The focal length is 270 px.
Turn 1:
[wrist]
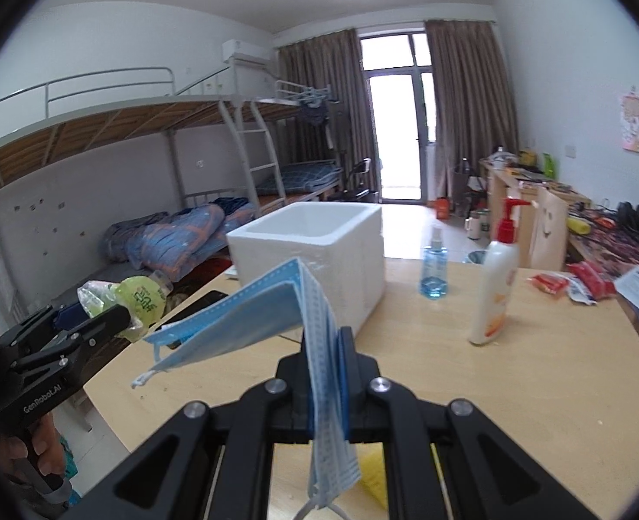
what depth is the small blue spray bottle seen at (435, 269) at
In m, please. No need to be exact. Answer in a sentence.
It's roughly 0.4 m from the lens.

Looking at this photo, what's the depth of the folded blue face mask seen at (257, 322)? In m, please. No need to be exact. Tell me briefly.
Approximately 0.1 m.

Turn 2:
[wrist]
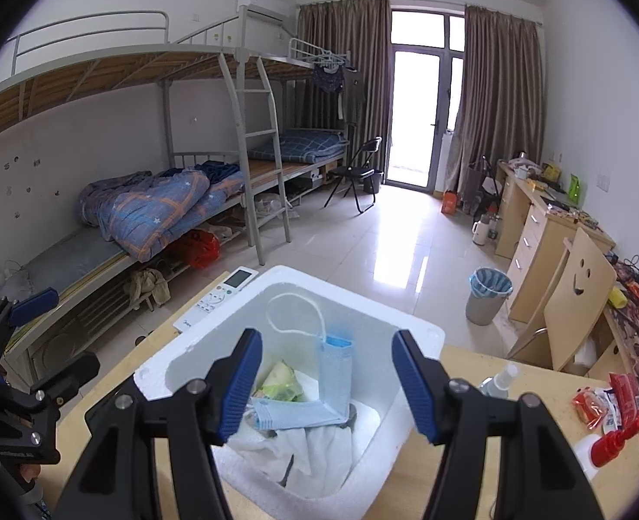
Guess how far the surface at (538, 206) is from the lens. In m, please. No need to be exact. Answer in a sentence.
It's about 1.1 m away.

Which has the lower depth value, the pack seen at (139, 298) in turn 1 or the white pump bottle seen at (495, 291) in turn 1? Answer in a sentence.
That would be the pack.

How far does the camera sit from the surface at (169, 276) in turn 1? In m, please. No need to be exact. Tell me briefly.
Depth: 1.3 m.

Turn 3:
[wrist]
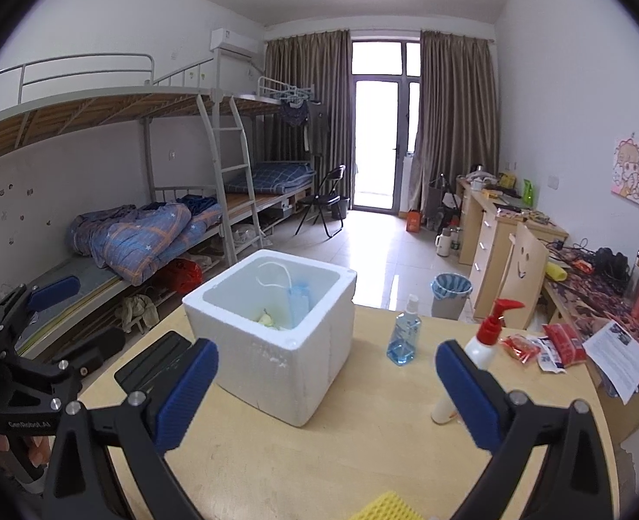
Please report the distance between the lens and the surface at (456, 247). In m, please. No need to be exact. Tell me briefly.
2.5 m from the camera.

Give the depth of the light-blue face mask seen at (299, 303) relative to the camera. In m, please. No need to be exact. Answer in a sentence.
That's 0.4 m.

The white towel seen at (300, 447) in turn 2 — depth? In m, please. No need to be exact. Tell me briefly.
Around 0.2 m.

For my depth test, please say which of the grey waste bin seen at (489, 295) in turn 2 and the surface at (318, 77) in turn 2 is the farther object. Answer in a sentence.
The surface at (318, 77) in turn 2 is farther.

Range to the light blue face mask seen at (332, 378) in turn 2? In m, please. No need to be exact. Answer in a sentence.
It's roughly 0.2 m from the lens.

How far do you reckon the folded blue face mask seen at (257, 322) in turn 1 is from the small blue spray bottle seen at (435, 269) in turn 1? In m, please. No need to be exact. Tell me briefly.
0.4 m or so.

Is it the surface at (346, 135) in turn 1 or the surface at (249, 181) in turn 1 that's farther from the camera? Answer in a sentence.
It would be the surface at (346, 135) in turn 1.

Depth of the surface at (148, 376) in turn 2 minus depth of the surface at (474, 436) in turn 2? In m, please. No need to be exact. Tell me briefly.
About 0.1 m further away.

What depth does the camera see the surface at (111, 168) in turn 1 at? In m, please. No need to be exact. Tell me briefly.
About 1.7 m from the camera.

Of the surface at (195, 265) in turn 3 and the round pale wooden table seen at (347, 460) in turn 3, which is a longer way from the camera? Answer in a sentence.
The surface at (195, 265) in turn 3 is farther.

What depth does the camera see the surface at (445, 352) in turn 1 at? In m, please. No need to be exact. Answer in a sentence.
I'd estimate 0.3 m.

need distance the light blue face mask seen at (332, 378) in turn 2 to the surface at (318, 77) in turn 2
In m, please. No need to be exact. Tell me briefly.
Best guess: 2.7 m.

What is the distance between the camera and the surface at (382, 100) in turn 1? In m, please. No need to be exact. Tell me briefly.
About 3.2 m from the camera.

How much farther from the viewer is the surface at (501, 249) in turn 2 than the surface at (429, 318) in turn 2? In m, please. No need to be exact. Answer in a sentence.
I'd say 0.5 m.

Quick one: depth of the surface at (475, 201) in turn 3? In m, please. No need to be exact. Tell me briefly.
About 2.0 m from the camera.

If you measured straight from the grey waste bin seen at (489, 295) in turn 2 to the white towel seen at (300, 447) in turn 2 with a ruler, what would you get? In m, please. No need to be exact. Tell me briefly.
roughly 1.4 m

